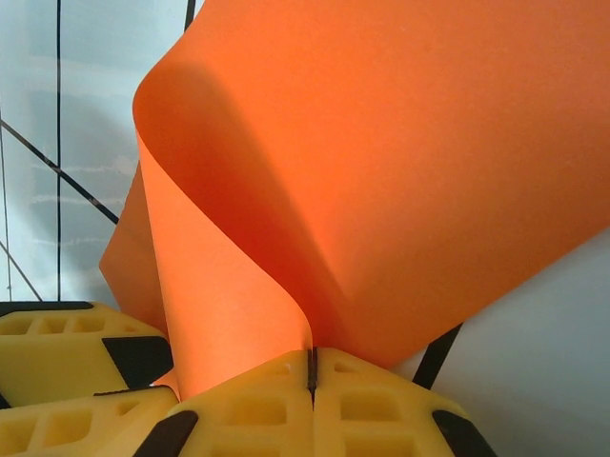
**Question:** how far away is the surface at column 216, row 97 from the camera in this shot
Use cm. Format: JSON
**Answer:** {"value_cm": 9.6}

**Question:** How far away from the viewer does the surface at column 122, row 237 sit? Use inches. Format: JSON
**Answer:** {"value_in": 6.2}

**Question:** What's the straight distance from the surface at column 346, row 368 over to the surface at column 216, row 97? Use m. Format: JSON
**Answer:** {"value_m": 0.073}

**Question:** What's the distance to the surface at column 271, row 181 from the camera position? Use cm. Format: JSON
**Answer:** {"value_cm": 9.0}

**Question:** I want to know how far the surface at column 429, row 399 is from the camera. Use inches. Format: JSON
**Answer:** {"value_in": 2.6}

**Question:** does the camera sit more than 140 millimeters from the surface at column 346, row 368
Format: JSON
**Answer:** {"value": false}

